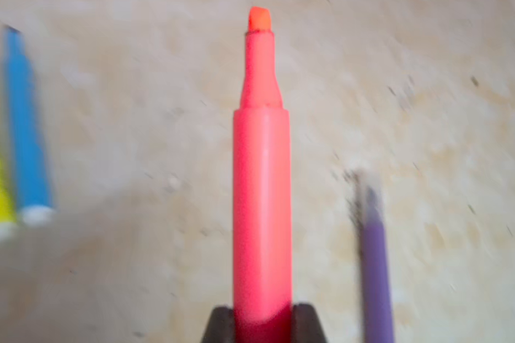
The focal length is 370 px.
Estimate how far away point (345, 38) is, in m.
0.342
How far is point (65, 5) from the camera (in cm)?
26.6
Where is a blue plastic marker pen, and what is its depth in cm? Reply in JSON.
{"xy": [28, 154], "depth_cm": 20.0}
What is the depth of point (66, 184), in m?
0.211
